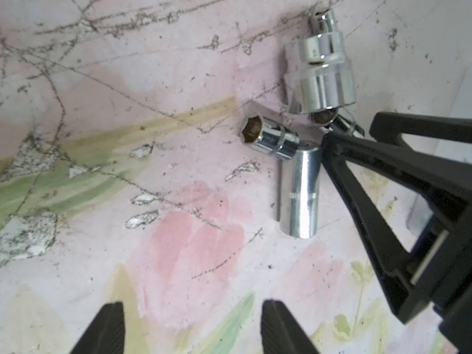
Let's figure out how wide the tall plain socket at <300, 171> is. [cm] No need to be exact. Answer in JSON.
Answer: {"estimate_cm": 2}
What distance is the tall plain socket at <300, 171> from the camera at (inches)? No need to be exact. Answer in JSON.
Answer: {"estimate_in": 6}
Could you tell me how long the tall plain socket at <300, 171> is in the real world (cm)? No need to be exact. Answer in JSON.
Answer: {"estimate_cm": 5}
